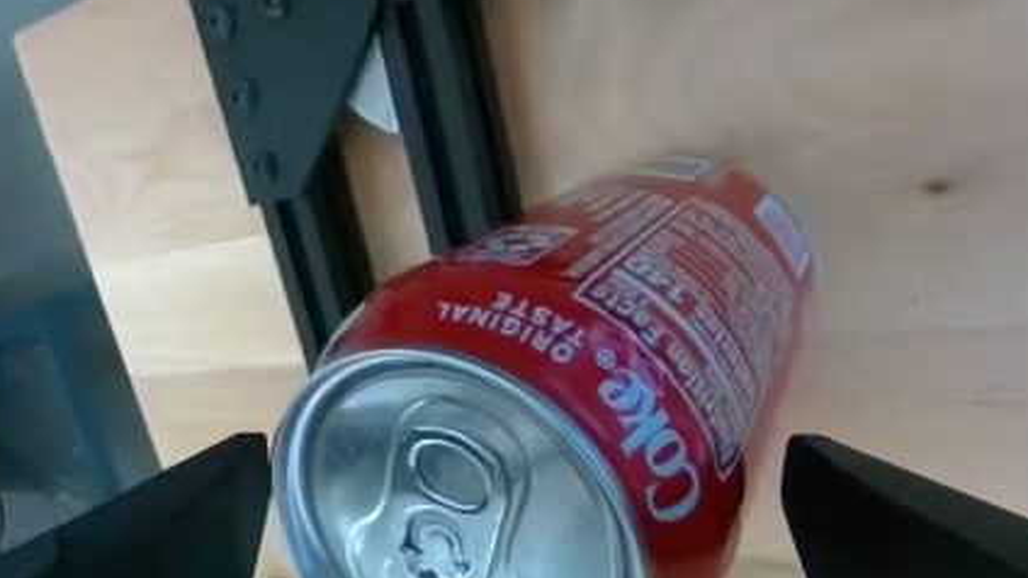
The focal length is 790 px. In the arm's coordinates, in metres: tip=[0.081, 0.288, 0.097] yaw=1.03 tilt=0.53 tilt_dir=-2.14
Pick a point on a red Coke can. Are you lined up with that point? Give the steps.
Red Coke can: at (552, 501)
Spot straight below the gripper: (522, 465)
Offset right in the image ≈ 0.011 m
Offset up in the image ≈ 0.005 m, ignoring height (the point only appears below the landing spot because of the viewpoint)
Image right, in the arm's axes = (cos(yaw), sin(yaw)) = (cos(1.03), sin(1.03)) = (0.515, 0.857)
Image up, in the arm's axes = (-sin(yaw), cos(yaw)) = (-0.857, 0.515)
Move = offset right · image right + offset up · image up = 0.011 · (0.515, 0.857) + 0.005 · (-0.857, 0.515) = (0.001, 0.012) m
Goal = tip + move = (0.081, 0.288) + (0.001, 0.012) = (0.082, 0.300) m
Length of the move = √(0.001² + 0.012²) = 0.012 m
Lined up (within 0.02 m)? 0.012 < 0.02, so yes
